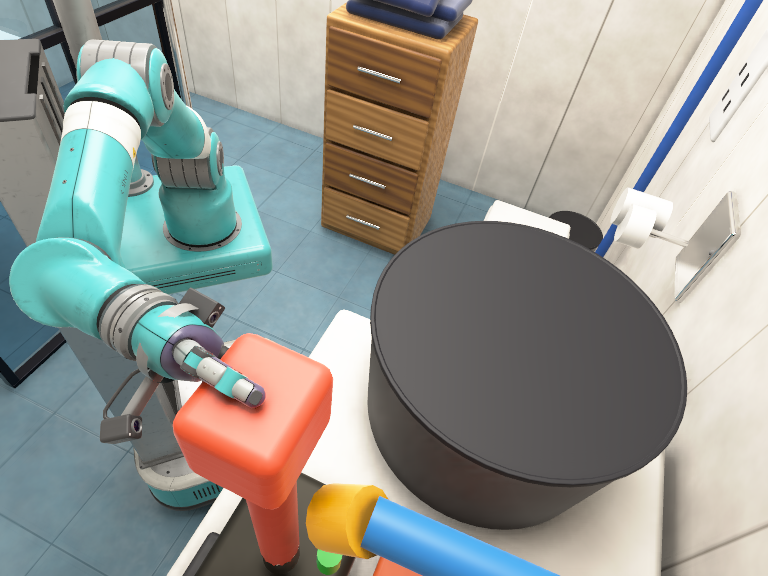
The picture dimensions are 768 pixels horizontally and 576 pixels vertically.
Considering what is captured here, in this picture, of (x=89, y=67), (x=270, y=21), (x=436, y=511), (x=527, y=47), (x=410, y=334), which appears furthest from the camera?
(x=270, y=21)

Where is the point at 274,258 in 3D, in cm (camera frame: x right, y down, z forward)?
(-49.0, -13.2, 221.2)

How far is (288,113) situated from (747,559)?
9.214 feet

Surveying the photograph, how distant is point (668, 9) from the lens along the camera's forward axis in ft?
6.05

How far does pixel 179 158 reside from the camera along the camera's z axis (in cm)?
76.4

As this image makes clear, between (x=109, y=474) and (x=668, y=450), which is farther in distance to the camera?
(x=109, y=474)

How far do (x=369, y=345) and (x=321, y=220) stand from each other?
1.50 meters

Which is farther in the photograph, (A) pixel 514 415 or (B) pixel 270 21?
(B) pixel 270 21

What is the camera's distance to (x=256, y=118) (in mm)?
2937

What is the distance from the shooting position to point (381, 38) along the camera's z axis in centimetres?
164.3

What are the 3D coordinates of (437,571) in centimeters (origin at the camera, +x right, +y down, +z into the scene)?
(3.5, 18.8, 32.7)

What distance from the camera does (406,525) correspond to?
33.7 centimetres

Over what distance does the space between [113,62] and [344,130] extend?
1463 mm

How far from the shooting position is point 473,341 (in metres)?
0.67

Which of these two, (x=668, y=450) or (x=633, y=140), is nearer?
(x=668, y=450)

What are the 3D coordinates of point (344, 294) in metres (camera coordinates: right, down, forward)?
(-0.170, 0.028, 2.122)

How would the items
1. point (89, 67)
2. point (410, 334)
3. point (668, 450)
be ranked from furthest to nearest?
point (668, 450), point (410, 334), point (89, 67)

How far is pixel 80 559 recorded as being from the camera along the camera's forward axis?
4.522 ft

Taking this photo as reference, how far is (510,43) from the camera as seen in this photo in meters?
2.14

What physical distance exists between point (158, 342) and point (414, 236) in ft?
6.40

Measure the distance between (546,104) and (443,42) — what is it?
0.83m

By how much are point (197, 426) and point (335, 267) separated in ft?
6.30

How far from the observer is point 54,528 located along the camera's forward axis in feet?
4.66
